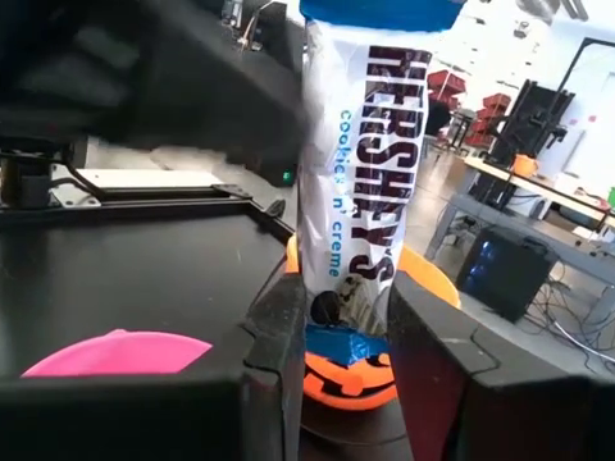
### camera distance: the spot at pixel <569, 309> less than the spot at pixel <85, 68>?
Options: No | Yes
No

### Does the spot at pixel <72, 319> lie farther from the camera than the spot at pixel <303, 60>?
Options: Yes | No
Yes

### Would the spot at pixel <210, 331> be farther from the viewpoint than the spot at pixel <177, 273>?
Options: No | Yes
No

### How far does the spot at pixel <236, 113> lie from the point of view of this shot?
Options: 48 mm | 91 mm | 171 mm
91 mm

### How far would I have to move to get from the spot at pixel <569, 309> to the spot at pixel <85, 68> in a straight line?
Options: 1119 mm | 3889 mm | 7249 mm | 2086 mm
3889 mm

